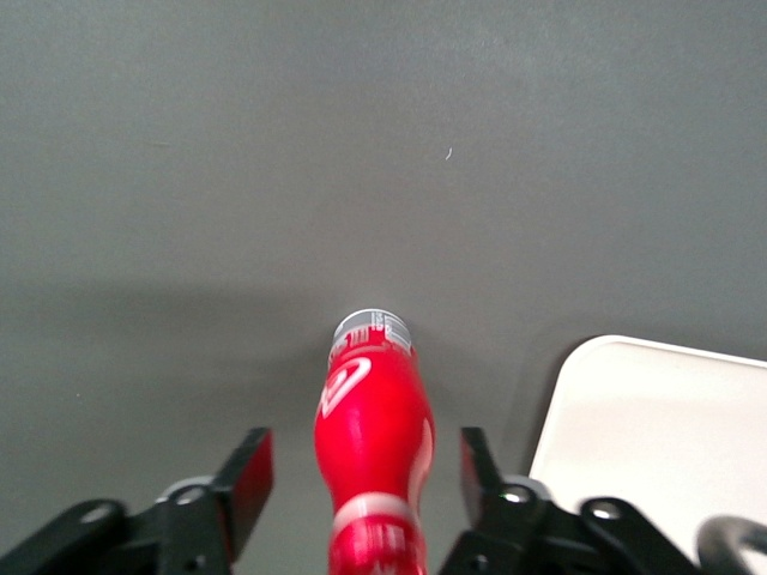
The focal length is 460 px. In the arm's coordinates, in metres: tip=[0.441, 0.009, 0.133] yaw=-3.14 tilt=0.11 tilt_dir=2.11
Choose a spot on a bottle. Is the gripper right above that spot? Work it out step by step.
Bottle: at (372, 419)
Where the gripper would land: (359, 446)
Offset right in the image ~ 0.005 m
Offset up in the image ~ 0.015 m
Image right, in the arm's axes = (cos(yaw), sin(yaw)) = (cos(-3.14), sin(-3.14)) = (-1.000, -0.002)
Image up, in the arm's axes = (-sin(yaw), cos(yaw)) = (0.002, -1.000)
Move = offset right * image right + offset up * image up = 0.005 * (-1.000, -0.002) + 0.015 * (0.002, -1.000) = (-0.005, -0.015) m
Goal = tip + move = (0.441, 0.009) + (-0.005, -0.015) = (0.436, -0.006) m
Length of the move = sqrt((-0.005)**2 + (-0.015)**2) = 0.016 m
Lined up (within 0.02 m)? 0.016 < 0.02, so yes
